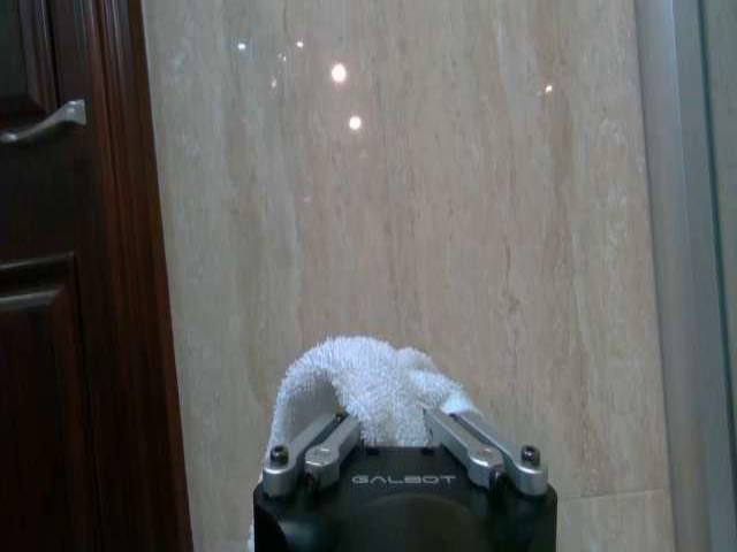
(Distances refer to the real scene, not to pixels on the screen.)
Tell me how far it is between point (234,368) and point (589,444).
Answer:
37.1cm
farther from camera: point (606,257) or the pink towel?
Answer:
I don't see a pink towel.
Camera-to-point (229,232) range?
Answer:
39.5cm
